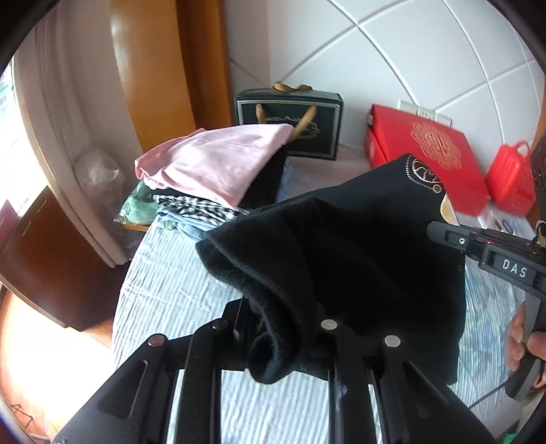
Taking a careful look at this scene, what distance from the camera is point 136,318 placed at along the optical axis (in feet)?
0.813

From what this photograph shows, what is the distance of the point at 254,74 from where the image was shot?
59.6 cm

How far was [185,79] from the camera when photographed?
471 millimetres

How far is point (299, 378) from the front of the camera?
201 mm

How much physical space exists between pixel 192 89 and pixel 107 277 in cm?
121.7

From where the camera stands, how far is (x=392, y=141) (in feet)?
1.279

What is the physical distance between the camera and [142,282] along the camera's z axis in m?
0.289

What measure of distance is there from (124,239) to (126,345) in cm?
106.4

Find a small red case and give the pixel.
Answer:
(510, 179)

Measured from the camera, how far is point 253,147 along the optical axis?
31.6 cm

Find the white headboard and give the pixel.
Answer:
(410, 51)

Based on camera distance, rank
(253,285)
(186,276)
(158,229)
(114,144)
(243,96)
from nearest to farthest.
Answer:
1. (253,285)
2. (186,276)
3. (158,229)
4. (243,96)
5. (114,144)

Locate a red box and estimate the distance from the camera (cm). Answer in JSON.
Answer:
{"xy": [433, 161], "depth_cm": 36.7}

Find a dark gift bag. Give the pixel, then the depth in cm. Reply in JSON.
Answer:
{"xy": [290, 120], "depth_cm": 46.9}

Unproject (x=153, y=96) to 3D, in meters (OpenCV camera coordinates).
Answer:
(-0.376, -0.429, 0.498)

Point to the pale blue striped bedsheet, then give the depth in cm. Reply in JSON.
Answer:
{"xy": [177, 283], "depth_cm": 28.9}

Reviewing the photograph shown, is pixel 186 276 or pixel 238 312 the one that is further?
pixel 186 276

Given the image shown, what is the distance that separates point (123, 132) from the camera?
706 mm

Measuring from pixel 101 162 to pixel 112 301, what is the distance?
0.804m

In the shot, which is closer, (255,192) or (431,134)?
(255,192)

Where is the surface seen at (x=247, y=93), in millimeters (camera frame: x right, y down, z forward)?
(-55, -344, 447)

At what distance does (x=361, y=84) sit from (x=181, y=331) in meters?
0.863
